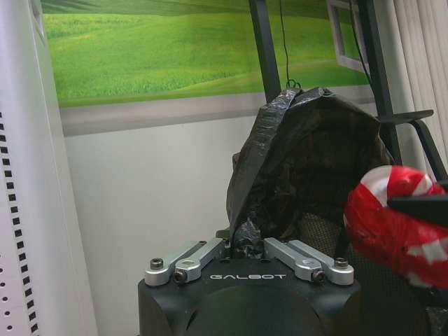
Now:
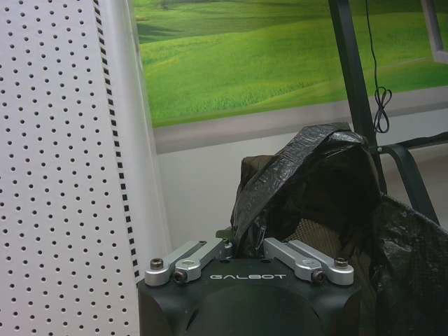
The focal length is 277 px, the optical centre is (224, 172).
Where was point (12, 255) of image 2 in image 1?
out of view
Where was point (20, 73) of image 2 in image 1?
out of view
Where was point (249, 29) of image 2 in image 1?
[172, 14]
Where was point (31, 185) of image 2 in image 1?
out of view
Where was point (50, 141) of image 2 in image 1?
out of view
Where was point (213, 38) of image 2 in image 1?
[134, 18]
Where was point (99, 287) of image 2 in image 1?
out of view
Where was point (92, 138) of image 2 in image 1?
out of view
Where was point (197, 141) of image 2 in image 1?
[116, 123]
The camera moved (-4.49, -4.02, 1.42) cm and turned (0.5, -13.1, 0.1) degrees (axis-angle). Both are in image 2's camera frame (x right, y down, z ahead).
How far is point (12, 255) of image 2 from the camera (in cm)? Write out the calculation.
Match in image 1: out of view, so can't triangulate
Depth ~ 32.4 cm
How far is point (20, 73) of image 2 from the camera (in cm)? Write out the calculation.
Match in image 1: out of view, so can't triangulate
Depth ~ 34.0 cm
